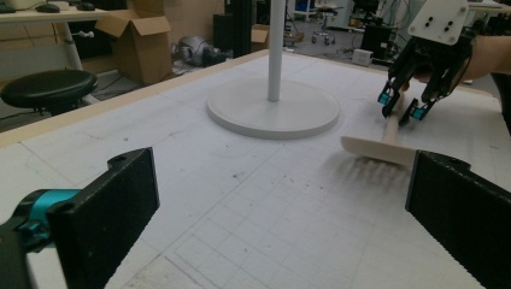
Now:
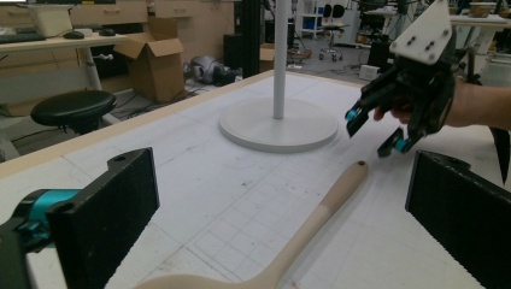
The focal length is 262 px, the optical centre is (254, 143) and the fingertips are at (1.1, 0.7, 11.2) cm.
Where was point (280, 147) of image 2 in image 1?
[276, 133]
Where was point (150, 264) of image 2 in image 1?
[117, 279]
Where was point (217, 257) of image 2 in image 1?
[202, 268]
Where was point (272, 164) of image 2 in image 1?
[268, 152]
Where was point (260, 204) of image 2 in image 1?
[255, 200]
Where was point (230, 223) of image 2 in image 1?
[219, 224]
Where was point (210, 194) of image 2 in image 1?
[195, 188]
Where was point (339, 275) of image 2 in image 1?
out of view
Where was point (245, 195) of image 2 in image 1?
[236, 189]
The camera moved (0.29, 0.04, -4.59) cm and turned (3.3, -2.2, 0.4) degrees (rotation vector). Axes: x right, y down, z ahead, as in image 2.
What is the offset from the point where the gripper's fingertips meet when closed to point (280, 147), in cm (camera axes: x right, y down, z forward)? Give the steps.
Match in image 1: (276, 133)
Lens distortion: small
Corrected for the turn = (276, 133) rotated by (-3.3, 2.2, -0.4) degrees = (286, 148)
Disparity in x = 286 − 280 = 6 px, too small to triangulate
Depth ≈ 38.0 cm
Right of the camera = (x − centre x) × depth ÷ focal length = (280 − 254) × 38.0 ÷ 262 = 3.8 cm
Down from the camera = (y − centre y) × depth ÷ focal length = (147 − 143) × 38.0 ÷ 262 = 0.6 cm
Offset = (right, down, depth) − fingertips = (3.8, 0.6, 38.0) − (1.1, 0.7, 11.2) = (2.7, -0.1, 26.8) cm
Between the fingers? no
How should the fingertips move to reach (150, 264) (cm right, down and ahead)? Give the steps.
Match in image 1: (117, 279)
Lens distortion: small
Corrected for the turn = (117, 279) rotated by (-3.3, 2.2, -0.4) degrees = (126, 297)
Disparity in y = 297 − 264 = 33 px
Pixels from centre = 297 − 143 = 154 px
Depth = (focal length × move down − pixels from centre × move ahead) ÷ disparity = (262 × 0.04 − 154 × (-4.59)) ÷ 33 = (10.48 − (-706.86)) ÷ 33 = 717.34 ÷ 33 = 21.7 cm
Right of the camera ≈ -8.8 cm
Down from the camera ≈ 10.2 cm
Offset = (right, down, depth) − fingertips = (-8.8, 10.2, 21.7) − (1.1, 0.7, 11.2) = (-9.9, 9.5, 10.5) cm
Between the fingers? no
